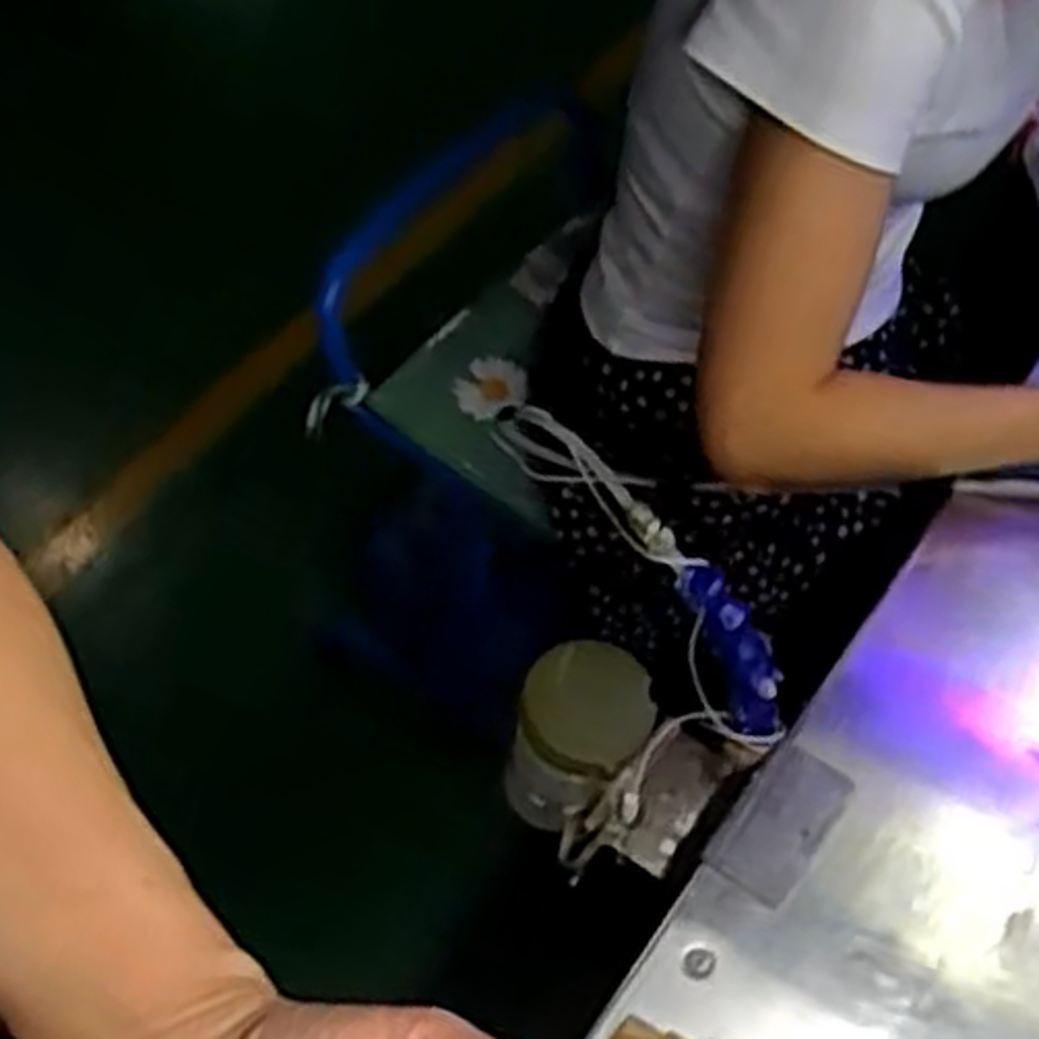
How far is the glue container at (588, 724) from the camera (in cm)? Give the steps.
Opposite edges: (562, 642), (562, 833)
Real size ~ 10.6 cm
Size in pixels = 833 - 642 = 191 px
Focal length ~ 1380 px
Distance from the camera = focal length * real size / size in pixels = 1380 * 10.6 / 191 = 76.6 cm
